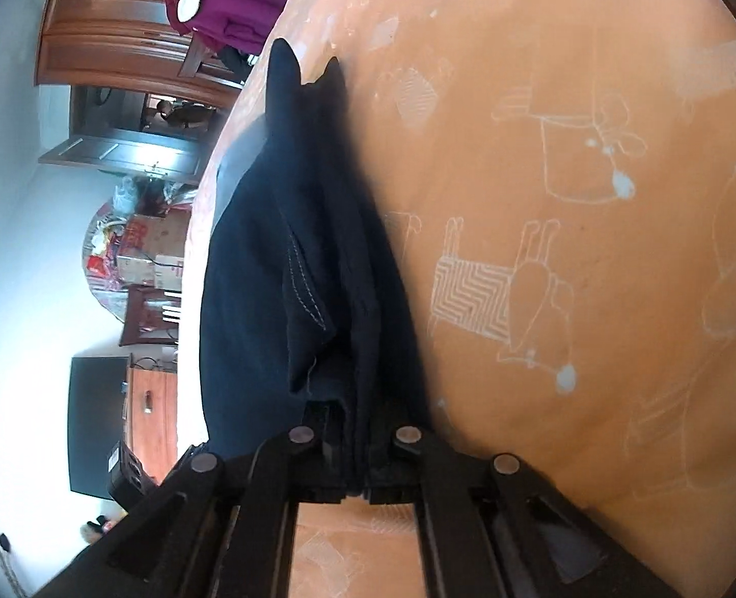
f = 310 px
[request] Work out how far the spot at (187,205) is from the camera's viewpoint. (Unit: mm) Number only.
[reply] 1825
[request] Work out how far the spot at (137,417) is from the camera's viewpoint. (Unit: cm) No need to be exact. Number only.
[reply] 125
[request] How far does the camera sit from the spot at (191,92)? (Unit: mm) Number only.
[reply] 1574
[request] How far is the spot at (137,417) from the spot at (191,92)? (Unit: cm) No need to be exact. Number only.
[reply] 206
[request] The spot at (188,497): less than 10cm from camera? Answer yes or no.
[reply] yes
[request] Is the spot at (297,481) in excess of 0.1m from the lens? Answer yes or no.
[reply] no
